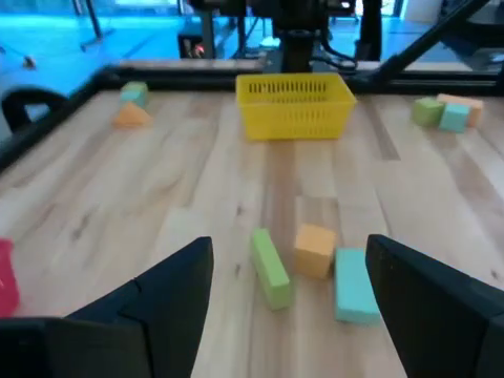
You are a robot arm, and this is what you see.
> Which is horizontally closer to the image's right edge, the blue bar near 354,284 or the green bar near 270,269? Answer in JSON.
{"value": "the blue bar"}
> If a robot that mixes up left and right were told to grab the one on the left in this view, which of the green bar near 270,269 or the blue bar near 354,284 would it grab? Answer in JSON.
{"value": "the blue bar"}
